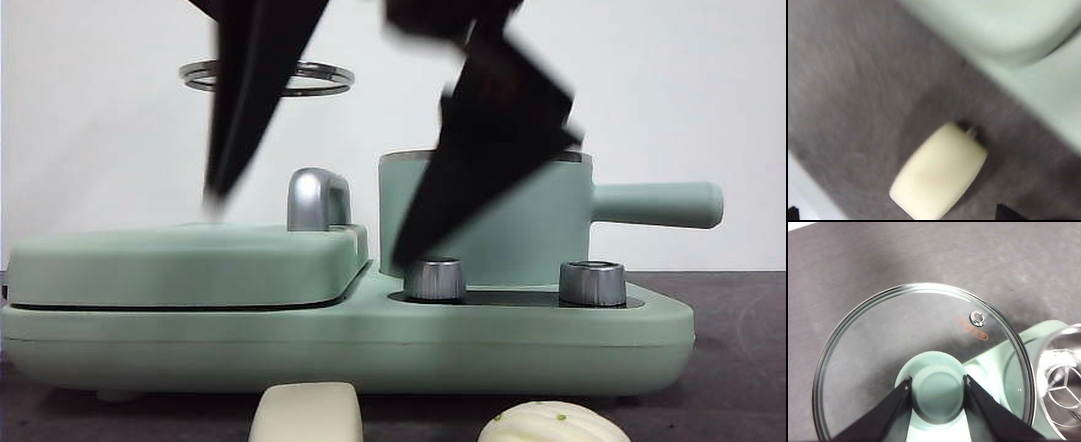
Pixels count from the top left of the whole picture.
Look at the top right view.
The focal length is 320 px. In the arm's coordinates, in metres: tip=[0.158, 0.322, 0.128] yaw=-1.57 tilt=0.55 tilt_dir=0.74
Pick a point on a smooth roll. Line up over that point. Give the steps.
Smooth roll: at (939, 175)
Where the gripper would land: (937, 196)
Error right in the picture ≈ 0.001 m
Error up in the picture ≈ 0.012 m
Picture right, in the arm's axes = (cos(yaw), sin(yaw)) = (cos(-1.57), sin(-1.57)) = (0.001, -1.000)
Picture up, in the arm's axes = (-sin(yaw), cos(yaw)) = (1.000, 0.001)
Move = error right × picture right + error up × picture up = 0.001 × (0.001, -1.000) + 0.012 × (1.000, 0.001) = (0.012, -0.001) m
New position = tip + move = (0.158, 0.322) + (0.012, -0.001) = (0.170, 0.321) m
Length of the move = √(0.012² + (-0.001)²) = 0.012 m
Lined up before moving (within 0.02 m)? 0.012 < 0.02, so yes
